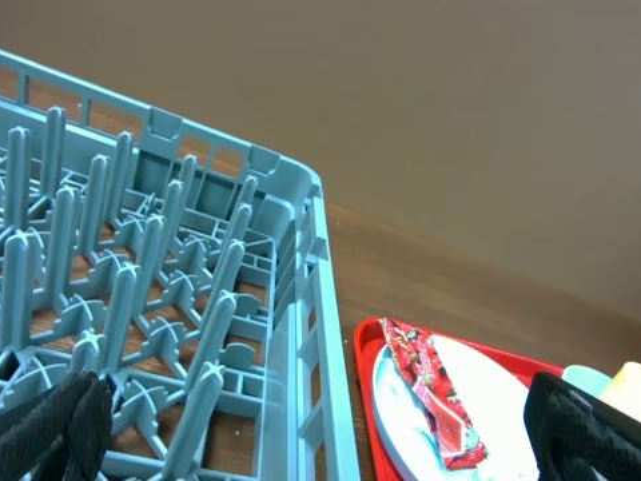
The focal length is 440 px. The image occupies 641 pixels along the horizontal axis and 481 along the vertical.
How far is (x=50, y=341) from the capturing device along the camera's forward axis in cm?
25.8

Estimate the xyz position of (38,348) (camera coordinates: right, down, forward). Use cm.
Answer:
(-16.1, 6.1, 24.5)

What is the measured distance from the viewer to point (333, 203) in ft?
2.08

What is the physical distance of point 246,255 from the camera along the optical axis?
0.41 m

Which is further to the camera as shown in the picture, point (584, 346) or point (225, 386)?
point (584, 346)

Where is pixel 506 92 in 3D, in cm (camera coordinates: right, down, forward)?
(24.1, -19.1, 55.9)

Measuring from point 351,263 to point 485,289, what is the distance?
219mm

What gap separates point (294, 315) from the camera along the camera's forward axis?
296mm

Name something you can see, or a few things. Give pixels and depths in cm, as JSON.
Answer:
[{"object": "wrapper", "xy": [432, 393], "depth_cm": 33.0}]

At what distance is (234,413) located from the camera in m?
0.28

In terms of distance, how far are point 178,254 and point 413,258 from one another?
34.4cm

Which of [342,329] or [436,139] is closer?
[342,329]

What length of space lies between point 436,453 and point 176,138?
1.093ft

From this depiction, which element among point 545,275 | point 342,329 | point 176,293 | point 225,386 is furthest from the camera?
point 545,275

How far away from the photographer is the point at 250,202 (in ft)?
1.36

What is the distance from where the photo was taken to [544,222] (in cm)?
65.4

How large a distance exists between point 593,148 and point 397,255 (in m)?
0.31

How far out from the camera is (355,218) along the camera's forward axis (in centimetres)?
62.0
